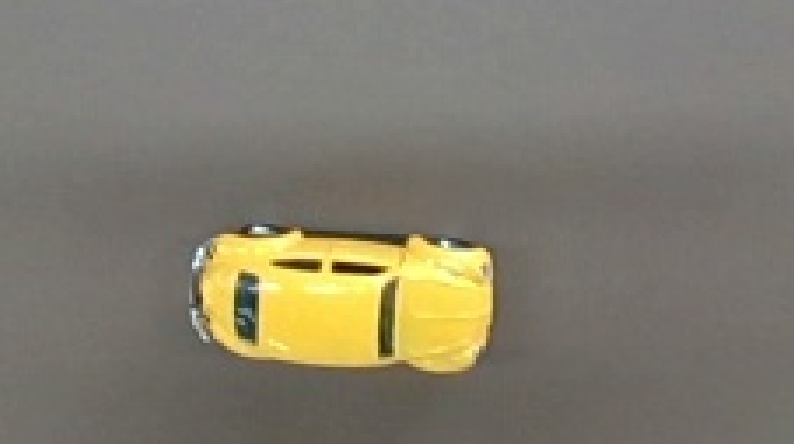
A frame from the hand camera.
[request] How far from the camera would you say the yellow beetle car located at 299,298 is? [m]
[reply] The depth is 0.47 m.
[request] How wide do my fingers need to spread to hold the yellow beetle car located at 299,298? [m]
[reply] Maybe 0.05 m.
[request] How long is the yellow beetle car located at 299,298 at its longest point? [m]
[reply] 0.11 m.
